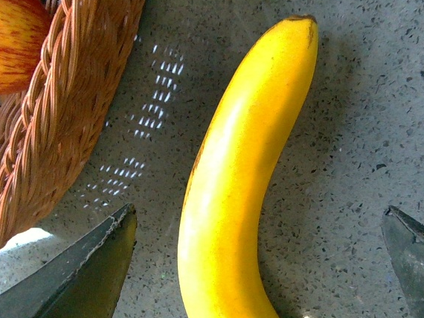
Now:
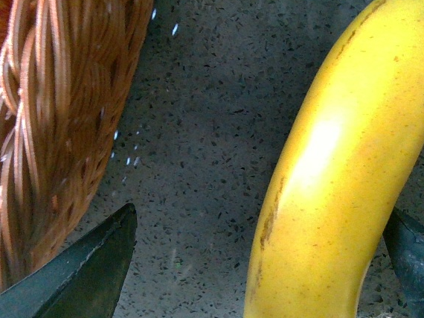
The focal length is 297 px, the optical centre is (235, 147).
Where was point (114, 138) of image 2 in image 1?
[105, 120]
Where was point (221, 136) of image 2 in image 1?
[177, 118]
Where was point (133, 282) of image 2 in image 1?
hidden
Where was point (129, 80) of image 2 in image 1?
[116, 77]
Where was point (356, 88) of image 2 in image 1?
[247, 74]
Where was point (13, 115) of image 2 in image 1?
[48, 78]
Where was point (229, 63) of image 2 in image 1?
[185, 68]
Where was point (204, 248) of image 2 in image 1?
[164, 201]
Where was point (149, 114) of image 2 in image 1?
[130, 103]
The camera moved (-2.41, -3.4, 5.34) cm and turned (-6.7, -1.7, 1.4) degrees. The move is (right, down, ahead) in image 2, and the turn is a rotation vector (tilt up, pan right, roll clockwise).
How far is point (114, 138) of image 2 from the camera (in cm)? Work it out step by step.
Same point in image 1: (105, 120)
Lens distortion: small
Without the rotation = (105, 120) rotated by (6.7, 1.7, -1.4) degrees = (112, 88)
Disparity in y = 88 - 138 = -50 px
Pixels from centre = 88 - 147 = -59 px
Depth = (focal length * move down - pixels from centre * move ahead) / disparity = (297 * (-3.4) - (-59) * 5.34) / (-50) = (-1009.8 - (-315.06)) / (-50) = -694.74 / (-50) = 13.9 cm
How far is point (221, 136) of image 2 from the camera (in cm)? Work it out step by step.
Same point in image 1: (177, 118)
Lens distortion: small
Without the rotation = (177, 118) rotated by (6.7, 1.7, -1.4) degrees = (184, 84)
Disparity in y = 84 - 136 = -52 px
Pixels from centre = 84 - 147 = -63 px
Depth = (focal length * move down - pixels from centre * move ahead) / disparity = (297 * (-3.4) - (-63) * 5.34) / (-52) = (-1009.8 - (-336.42)) / (-52) = -673.38 / (-52) = 12.9 cm
